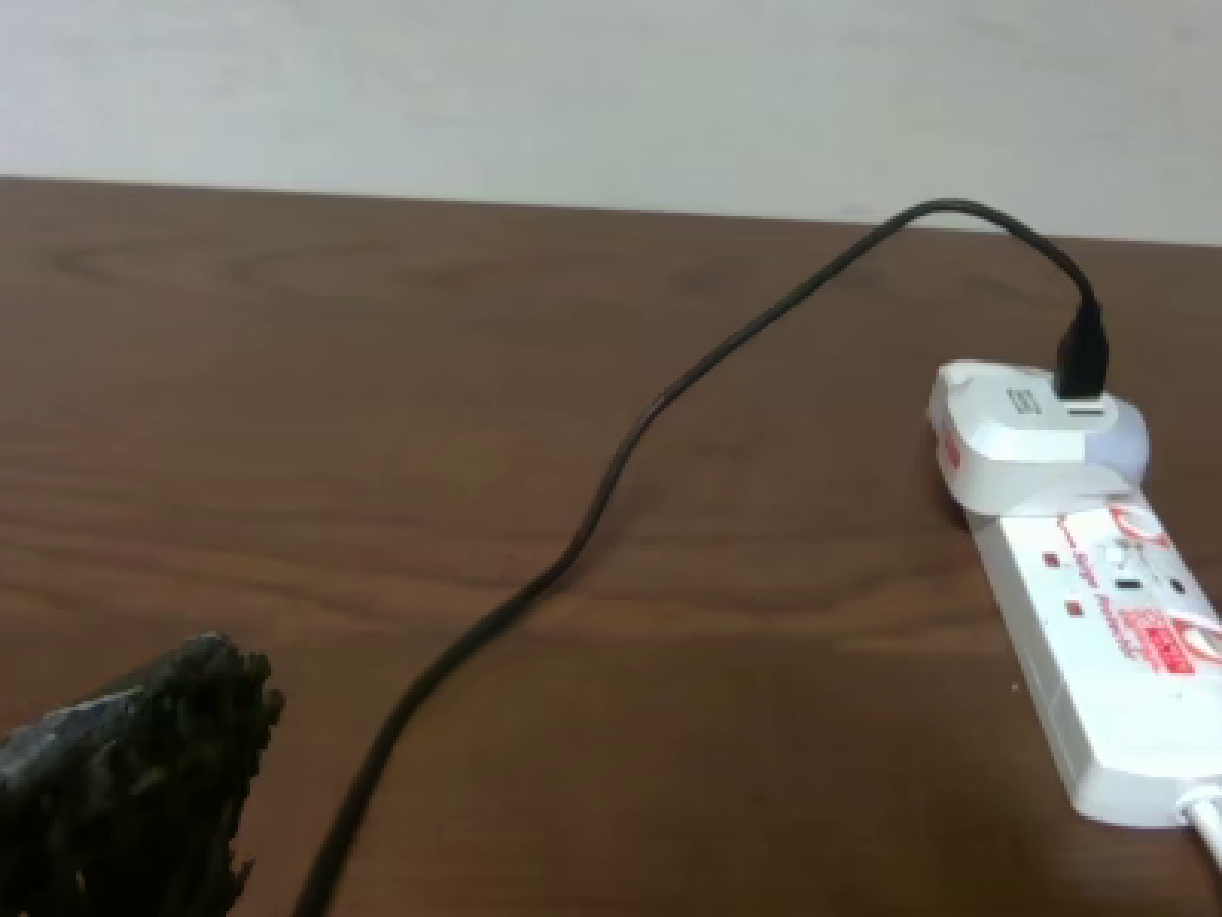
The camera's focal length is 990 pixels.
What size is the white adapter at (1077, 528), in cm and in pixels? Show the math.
Real size ≈ 15.9 cm
Edge pixels: (1013, 365), (1193, 821)
Size in the image = sqrt((1193 - 1013)^2 + (821 - 365)^2) = 490 px
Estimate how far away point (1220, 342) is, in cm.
52.1
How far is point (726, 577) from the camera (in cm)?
34.9
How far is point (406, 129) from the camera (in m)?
0.59
